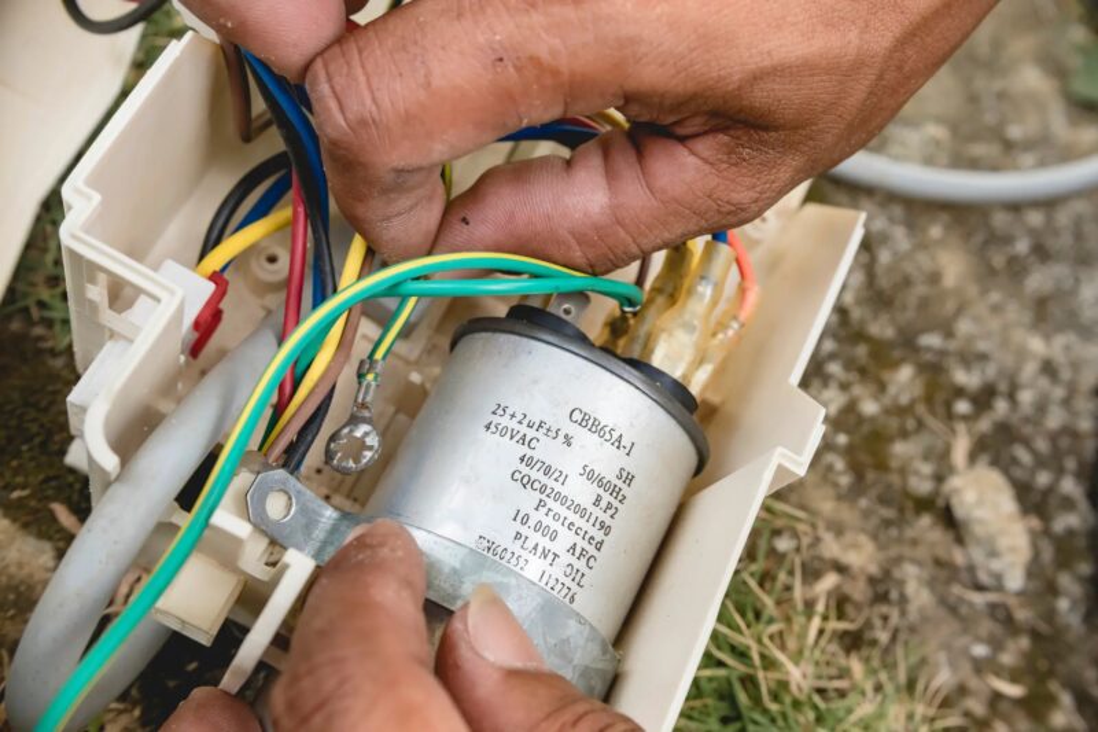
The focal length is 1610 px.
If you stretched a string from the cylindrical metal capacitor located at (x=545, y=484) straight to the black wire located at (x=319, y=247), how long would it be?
64mm.
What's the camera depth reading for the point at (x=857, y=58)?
294mm.
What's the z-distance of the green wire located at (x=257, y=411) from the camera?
275mm.
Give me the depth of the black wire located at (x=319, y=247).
306mm.
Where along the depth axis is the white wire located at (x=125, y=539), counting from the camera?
272mm.
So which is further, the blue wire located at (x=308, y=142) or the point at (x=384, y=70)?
The blue wire located at (x=308, y=142).
